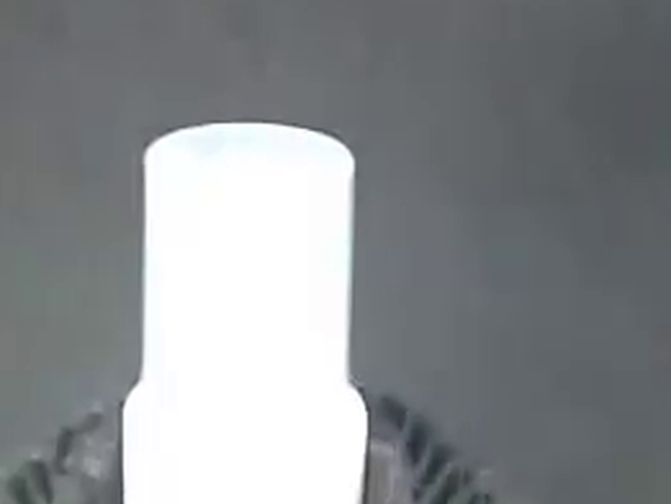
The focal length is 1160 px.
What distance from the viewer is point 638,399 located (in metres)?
0.262

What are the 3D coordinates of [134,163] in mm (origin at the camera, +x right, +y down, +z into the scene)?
(-42, -18, 240)

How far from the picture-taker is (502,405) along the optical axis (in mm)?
258

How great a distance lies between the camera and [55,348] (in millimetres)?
243

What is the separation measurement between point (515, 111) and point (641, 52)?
30 mm

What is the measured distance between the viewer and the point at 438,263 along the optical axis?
25.2 centimetres

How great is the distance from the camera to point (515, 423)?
0.259 meters

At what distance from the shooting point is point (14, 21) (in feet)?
0.767

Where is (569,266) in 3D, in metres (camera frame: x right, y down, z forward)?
(0.051, 0.003, 0.257)

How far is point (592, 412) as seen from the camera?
261 mm

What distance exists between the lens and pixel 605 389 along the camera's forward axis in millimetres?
261

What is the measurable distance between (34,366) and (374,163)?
0.274 ft

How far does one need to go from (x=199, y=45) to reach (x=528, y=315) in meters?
0.092

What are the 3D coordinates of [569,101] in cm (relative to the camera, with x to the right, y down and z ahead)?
(5.0, -3.2, 25.2)

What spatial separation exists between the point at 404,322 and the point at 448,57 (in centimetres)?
5.7

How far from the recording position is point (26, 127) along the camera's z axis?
9.32 inches
